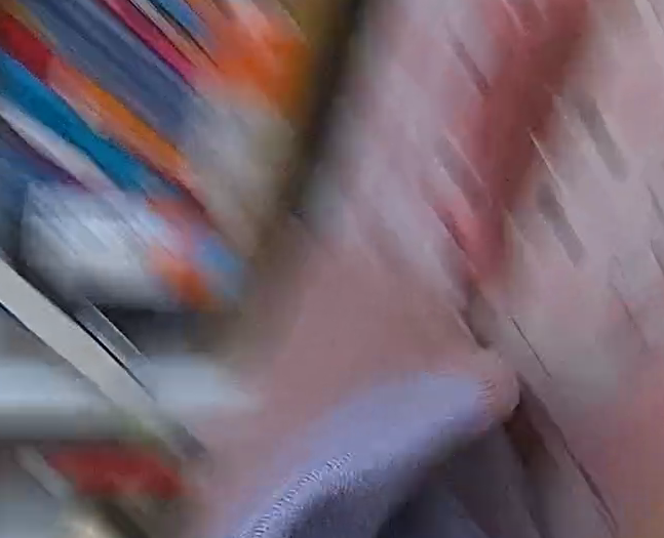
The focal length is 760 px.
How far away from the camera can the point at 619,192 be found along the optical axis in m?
0.229

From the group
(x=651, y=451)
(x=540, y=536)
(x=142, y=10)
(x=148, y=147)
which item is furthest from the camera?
(x=148, y=147)

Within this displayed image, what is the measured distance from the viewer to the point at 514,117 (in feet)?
0.948

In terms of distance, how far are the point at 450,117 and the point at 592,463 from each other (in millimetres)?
170

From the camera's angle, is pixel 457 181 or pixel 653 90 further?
pixel 457 181

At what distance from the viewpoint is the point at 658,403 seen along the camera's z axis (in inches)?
8.11

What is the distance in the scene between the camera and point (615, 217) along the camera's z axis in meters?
0.231

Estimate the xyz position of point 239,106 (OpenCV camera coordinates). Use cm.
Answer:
(-5.7, -10.6, 48.5)

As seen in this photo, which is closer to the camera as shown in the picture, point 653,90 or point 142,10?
point 653,90

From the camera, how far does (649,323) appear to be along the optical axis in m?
0.213

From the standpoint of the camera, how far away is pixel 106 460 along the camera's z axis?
2.288 feet

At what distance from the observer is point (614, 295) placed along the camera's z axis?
23.0 centimetres

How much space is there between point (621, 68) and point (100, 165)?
417 millimetres

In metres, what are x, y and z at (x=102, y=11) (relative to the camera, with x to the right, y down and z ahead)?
(-0.146, -0.175, 0.474)

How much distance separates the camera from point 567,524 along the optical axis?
23.9 cm

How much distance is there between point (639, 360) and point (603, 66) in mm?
95

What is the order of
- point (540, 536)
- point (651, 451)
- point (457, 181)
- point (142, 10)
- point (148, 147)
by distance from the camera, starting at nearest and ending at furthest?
point (651, 451) < point (540, 536) < point (457, 181) < point (142, 10) < point (148, 147)

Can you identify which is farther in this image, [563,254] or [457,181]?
[457,181]

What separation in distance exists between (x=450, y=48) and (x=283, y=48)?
0.492 ft

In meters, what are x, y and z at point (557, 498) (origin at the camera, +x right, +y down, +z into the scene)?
(0.079, 0.076, 0.246)

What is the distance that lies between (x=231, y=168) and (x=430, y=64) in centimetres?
19.8

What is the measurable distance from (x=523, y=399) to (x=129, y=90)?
366 mm

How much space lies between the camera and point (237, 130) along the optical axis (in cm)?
49.7
